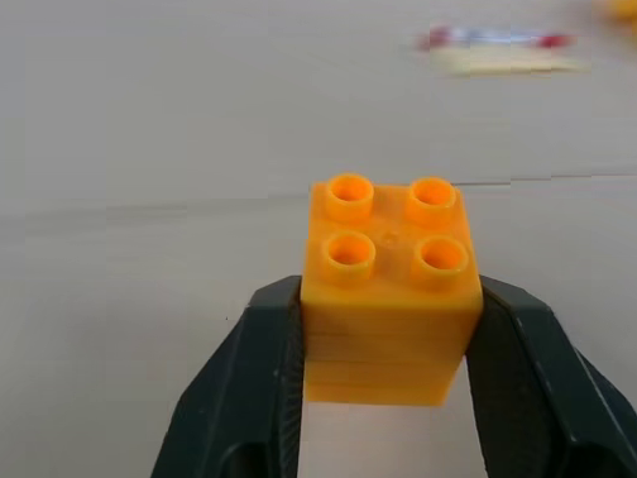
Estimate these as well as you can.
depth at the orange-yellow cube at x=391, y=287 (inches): 3
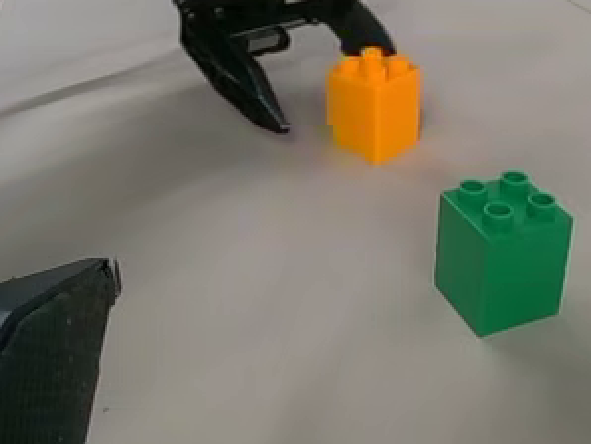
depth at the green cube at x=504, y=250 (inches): 9
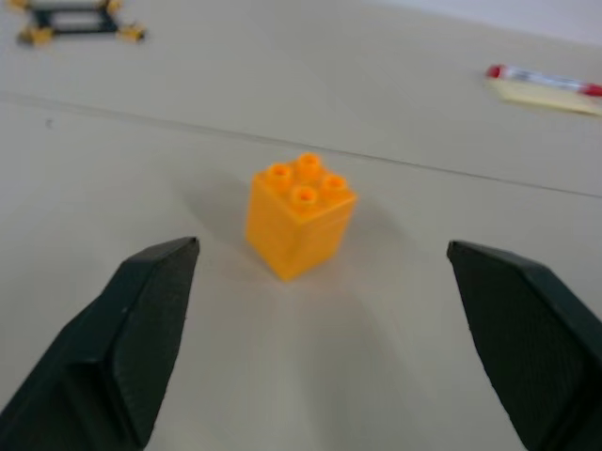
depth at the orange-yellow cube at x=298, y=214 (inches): 6
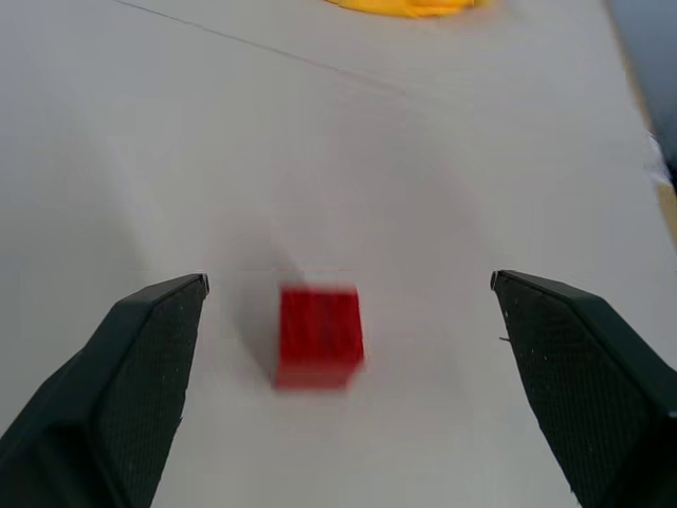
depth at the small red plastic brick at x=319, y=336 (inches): 6
